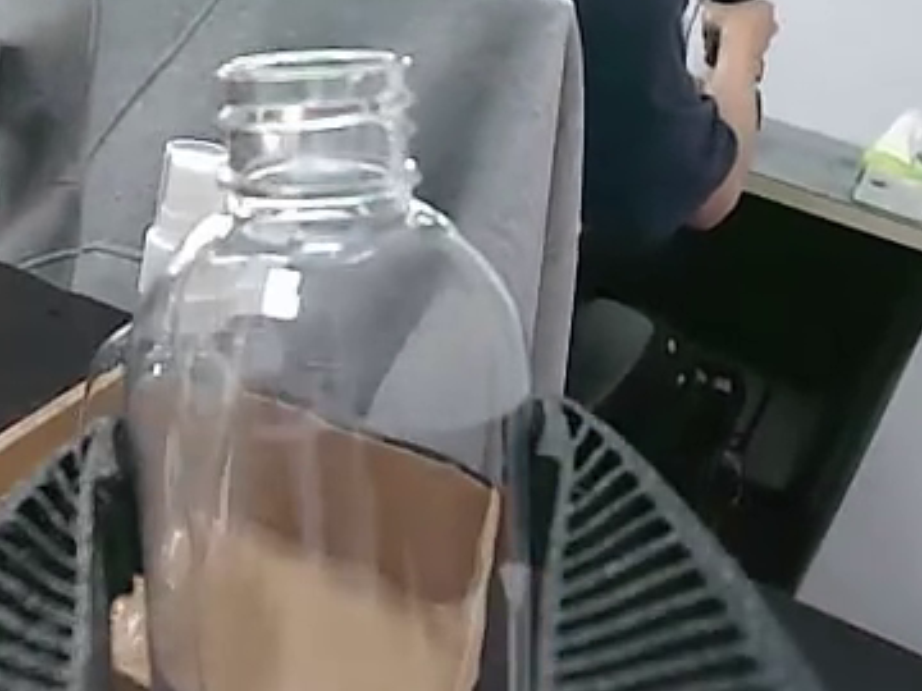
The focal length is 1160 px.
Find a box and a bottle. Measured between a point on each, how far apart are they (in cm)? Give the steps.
Box: at (393, 633), depth ≈ 12.1 cm
Bottle: at (323, 354), depth ≈ 11.6 cm
Offset in the image plane ≈ 3.0 cm
Depth offset = 12.1 - 11.6 = 0.5 cm
Total distance = sqrt(offset in the image plane^2 + depth offset^2) = sqrt(3.0^2 + 0.5^2) = 3.0 cm
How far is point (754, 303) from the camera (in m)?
1.368
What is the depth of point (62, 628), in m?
0.100
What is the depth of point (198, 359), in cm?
11.8
